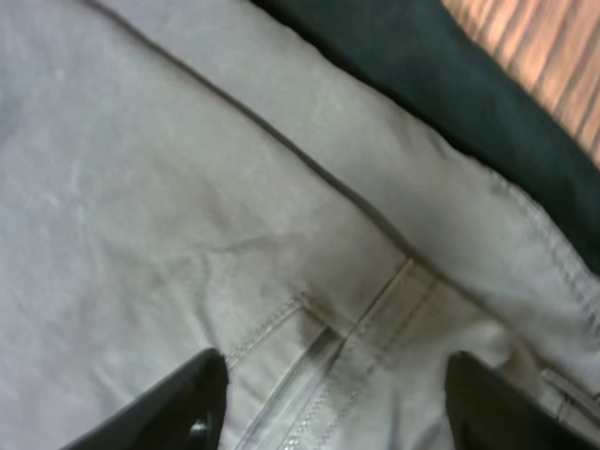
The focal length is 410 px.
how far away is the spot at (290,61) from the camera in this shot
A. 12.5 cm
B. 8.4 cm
A.
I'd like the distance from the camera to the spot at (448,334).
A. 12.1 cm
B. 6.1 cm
A.
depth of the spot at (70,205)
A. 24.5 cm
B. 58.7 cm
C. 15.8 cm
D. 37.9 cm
C.
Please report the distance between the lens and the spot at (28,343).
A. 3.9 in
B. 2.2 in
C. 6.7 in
C.
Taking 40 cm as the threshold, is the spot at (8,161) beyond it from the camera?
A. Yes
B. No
B.
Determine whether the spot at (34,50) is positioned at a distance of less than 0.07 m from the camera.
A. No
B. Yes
A.
